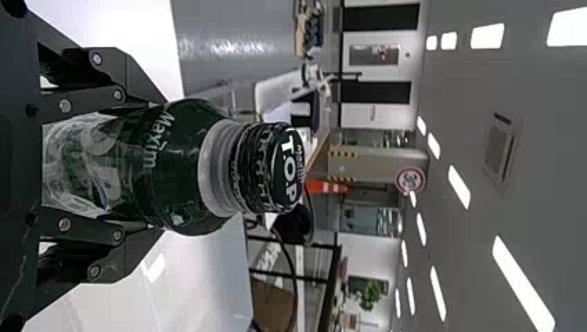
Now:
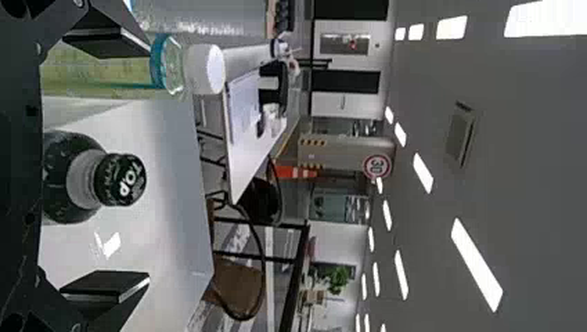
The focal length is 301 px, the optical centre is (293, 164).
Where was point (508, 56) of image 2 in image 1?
[552, 65]
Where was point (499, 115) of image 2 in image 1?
[542, 128]
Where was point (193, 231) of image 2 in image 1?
[234, 275]
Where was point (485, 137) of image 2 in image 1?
[527, 151]
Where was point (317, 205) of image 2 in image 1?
[348, 217]
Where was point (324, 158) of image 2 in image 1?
[354, 170]
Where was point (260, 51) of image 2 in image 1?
[292, 78]
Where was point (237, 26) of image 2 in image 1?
[267, 43]
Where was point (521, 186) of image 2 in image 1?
[571, 205]
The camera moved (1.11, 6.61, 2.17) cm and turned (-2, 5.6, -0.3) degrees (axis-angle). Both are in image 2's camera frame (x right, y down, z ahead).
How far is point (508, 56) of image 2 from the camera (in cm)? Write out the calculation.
Match in image 1: (552, 65)
Lens distortion: small
Corrected for the turn = (552, 65) rotated by (2, -5.6, 0.3) degrees = (508, 62)
Shift in y = 62 - 56 = 6 px, too small to triangulate
Depth by eye ≈ 302.5 cm
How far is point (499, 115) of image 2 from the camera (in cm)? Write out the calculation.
Match in image 1: (542, 128)
Lens distortion: small
Corrected for the turn = (542, 128) rotated by (2, -5.6, 0.3) degrees = (497, 121)
Shift in y = 121 - 115 = 6 px, too small to triangulate
Depth by eye ≈ 312.1 cm
